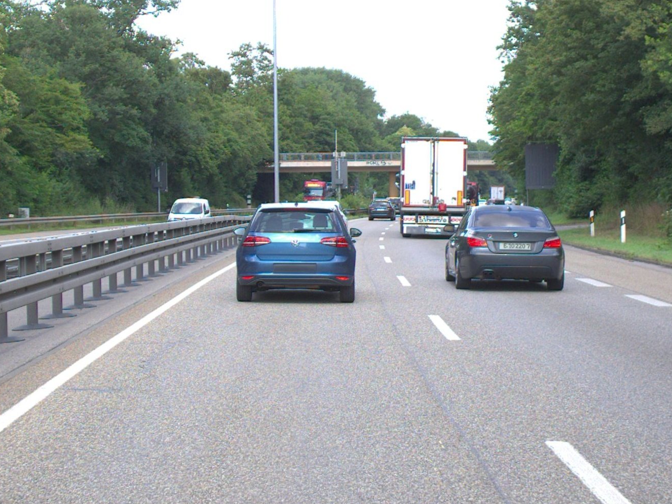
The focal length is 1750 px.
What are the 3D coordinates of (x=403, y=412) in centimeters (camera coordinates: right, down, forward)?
(48, 114, 1257)

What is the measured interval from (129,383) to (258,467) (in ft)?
14.7

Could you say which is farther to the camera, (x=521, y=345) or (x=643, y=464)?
(x=521, y=345)

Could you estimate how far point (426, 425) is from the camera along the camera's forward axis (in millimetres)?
11927

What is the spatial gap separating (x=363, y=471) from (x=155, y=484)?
130cm

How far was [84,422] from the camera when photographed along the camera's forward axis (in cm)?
1189

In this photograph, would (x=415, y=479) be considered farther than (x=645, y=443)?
No

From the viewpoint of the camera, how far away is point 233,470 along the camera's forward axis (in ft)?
32.6

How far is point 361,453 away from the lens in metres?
10.5

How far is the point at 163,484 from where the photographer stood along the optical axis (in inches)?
369

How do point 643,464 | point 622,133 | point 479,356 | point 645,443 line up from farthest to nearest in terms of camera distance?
1. point 622,133
2. point 479,356
3. point 645,443
4. point 643,464

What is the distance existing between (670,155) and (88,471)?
56.0 meters

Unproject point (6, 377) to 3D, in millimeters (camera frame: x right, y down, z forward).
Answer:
(-2781, 1052, 14743)

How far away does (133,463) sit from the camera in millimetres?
10048

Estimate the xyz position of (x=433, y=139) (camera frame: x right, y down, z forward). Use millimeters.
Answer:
(3754, -4340, 67793)

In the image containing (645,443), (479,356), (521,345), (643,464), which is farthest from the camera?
(521,345)

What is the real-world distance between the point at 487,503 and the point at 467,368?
22.9ft

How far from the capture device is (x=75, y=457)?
10308mm

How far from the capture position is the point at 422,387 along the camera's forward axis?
46.7ft

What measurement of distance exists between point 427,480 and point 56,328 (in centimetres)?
1160

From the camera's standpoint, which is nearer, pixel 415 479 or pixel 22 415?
pixel 415 479

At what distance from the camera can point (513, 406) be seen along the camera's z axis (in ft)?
42.8

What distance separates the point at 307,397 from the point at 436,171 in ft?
180
